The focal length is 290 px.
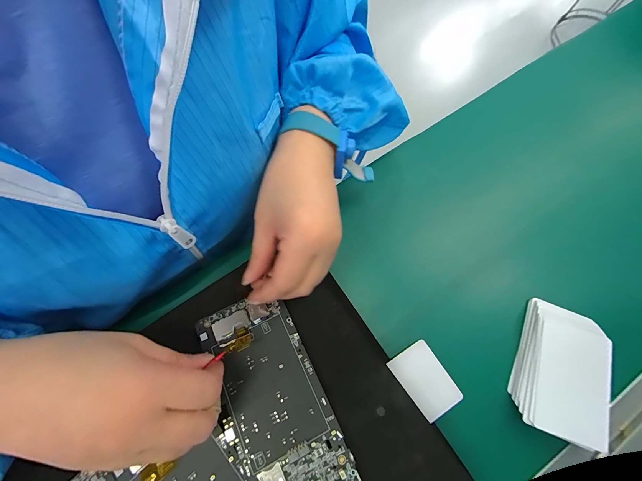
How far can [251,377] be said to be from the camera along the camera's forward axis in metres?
0.223

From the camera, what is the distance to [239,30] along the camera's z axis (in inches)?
6.96

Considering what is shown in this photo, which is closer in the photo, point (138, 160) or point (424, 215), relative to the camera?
point (138, 160)

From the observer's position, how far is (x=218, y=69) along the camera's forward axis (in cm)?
17.4

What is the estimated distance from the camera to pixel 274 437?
0.207 m

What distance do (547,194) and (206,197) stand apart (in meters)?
0.718

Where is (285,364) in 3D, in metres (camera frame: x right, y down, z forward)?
(-0.028, 0.097, 0.225)

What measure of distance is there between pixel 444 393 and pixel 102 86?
309 mm

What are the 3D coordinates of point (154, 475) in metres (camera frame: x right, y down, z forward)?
(-0.116, 0.164, 0.202)

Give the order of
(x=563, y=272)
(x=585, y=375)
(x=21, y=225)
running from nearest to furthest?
(x=21, y=225), (x=585, y=375), (x=563, y=272)

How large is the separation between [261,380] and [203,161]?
0.546ft

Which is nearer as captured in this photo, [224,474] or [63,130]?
[63,130]

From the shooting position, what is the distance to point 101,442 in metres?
0.147

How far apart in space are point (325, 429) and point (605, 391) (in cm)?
22.2

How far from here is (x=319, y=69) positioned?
228mm

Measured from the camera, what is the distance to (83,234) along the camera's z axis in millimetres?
173

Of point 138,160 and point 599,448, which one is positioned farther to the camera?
point 599,448

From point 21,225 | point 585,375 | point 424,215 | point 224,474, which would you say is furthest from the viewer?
point 424,215

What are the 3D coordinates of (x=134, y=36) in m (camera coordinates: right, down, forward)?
(-0.082, -0.091, 0.128)

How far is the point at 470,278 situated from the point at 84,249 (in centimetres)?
84.9

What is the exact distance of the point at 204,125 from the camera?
0.600 ft

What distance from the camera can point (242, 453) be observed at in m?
0.204

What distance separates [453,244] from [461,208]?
107mm
